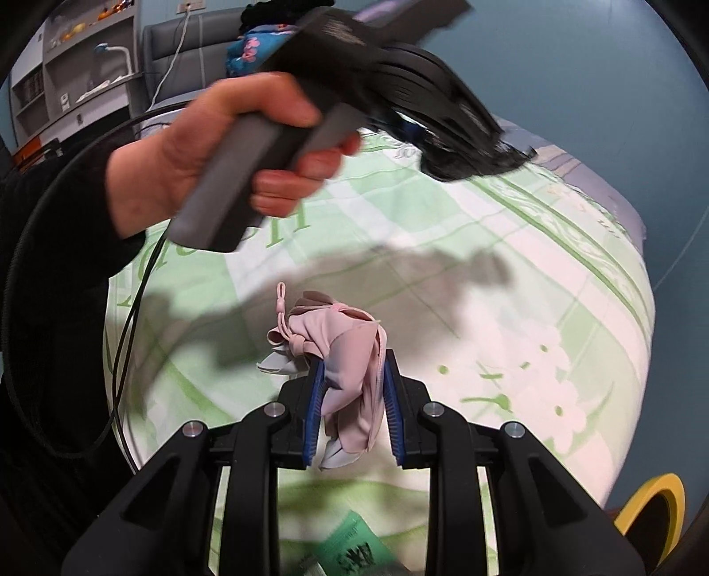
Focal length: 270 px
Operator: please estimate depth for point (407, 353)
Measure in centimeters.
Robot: Approximately 20.2 cm.
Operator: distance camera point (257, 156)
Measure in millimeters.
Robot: Somewhere near 112 mm.
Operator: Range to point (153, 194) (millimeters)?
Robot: About 118 mm.
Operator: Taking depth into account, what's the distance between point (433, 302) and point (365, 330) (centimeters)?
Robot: They're about 16.0 cm apart.
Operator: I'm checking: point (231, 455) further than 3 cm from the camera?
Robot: Yes.
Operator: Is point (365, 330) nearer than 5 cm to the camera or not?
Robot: No.
